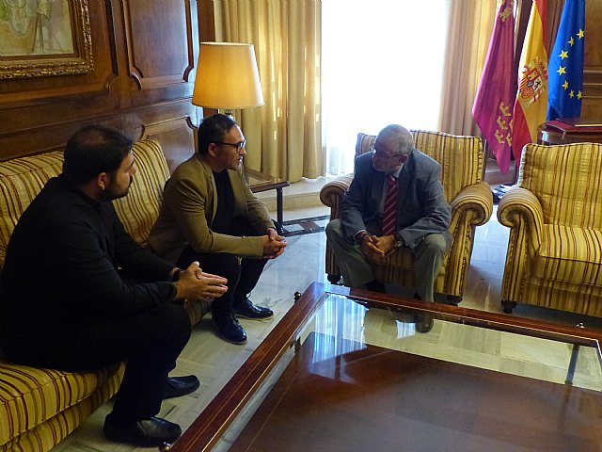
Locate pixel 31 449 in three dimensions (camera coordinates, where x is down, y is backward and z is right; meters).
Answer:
(0.62, -1.45, -0.75)

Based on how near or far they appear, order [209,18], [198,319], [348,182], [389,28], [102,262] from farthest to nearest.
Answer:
[389,28] > [209,18] > [348,182] > [198,319] > [102,262]

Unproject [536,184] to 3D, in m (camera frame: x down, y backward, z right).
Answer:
(-0.21, -2.65, 1.20)

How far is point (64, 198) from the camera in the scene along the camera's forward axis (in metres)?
1.46

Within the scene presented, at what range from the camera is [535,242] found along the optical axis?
2.36m

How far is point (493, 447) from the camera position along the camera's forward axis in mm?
1411

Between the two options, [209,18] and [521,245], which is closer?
[521,245]

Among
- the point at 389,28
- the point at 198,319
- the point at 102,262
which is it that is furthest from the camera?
the point at 389,28

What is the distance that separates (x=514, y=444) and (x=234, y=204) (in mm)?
1438

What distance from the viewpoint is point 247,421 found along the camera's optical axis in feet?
4.72

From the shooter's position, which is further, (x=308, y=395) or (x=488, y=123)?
(x=488, y=123)

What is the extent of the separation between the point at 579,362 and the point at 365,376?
69 centimetres

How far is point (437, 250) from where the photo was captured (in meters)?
2.29

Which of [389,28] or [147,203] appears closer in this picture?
[147,203]

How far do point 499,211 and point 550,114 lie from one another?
6.29 feet

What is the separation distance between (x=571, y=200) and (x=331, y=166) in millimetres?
2241

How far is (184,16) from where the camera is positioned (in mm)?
3098

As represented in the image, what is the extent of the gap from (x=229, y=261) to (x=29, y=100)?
105 cm

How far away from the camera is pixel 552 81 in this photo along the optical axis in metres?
3.82

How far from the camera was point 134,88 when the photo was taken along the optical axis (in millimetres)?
2754

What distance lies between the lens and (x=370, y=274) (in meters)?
2.47

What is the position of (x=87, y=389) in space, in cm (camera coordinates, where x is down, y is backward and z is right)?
(48, -153, -63)

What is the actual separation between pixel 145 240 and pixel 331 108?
2.48 meters
